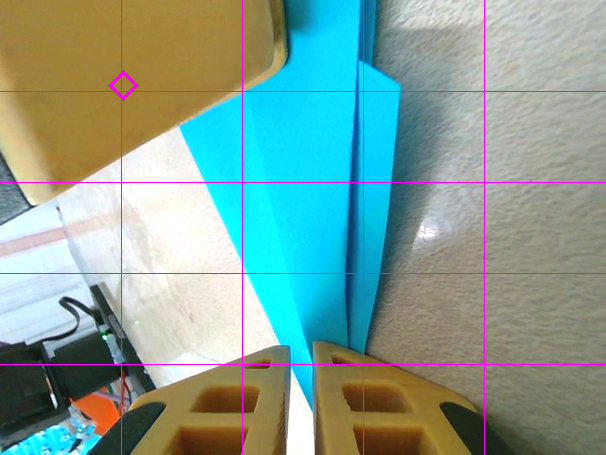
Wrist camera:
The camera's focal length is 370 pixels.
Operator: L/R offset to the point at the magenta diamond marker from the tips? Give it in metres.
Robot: 0.02 m to the left
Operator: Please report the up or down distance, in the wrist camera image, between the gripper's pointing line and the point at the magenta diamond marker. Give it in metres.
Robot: 0.07 m up
